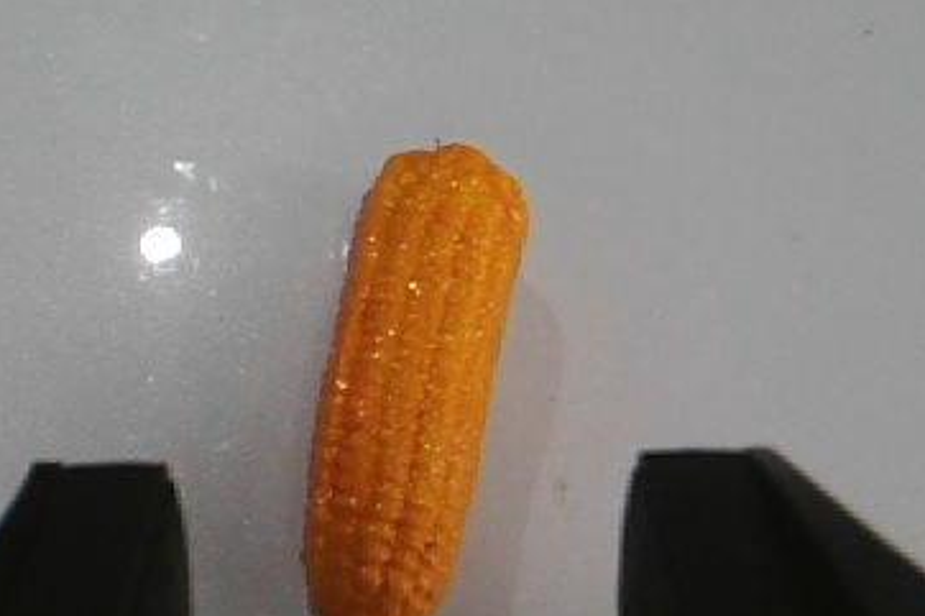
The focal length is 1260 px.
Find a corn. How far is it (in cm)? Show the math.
Location: (443, 223)
Edges: (322, 391), (485, 423)
Size in the image = √((485 − 322)² + (423 − 391)²) = 166 px
Real size ≈ 4.1 cm
Distance = focal length × real size ÷ size in the image = 1260 × 4.1 ÷ 166 = 31.1 cm
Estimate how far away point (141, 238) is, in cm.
37.4
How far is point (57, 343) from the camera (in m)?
0.356
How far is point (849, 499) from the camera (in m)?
0.324
